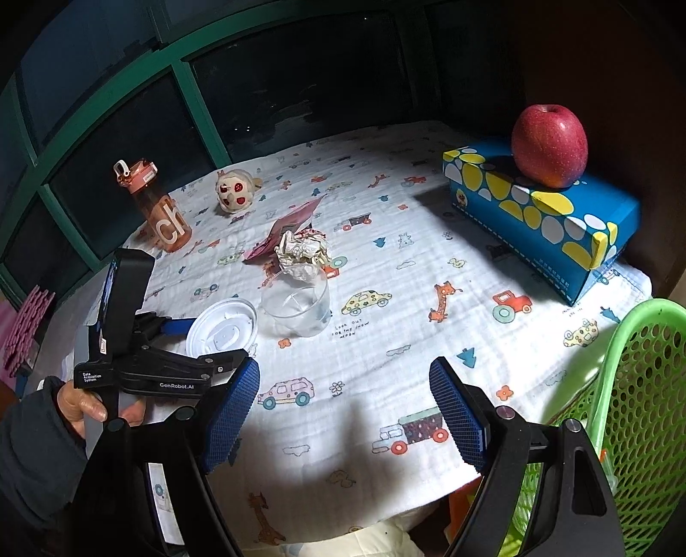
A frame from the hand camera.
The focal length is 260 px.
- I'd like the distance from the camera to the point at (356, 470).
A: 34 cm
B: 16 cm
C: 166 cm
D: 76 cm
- B
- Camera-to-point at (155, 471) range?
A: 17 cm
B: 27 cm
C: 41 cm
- A
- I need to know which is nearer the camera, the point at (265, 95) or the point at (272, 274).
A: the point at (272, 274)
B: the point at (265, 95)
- A
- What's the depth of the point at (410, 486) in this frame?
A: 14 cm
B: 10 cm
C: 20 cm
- A
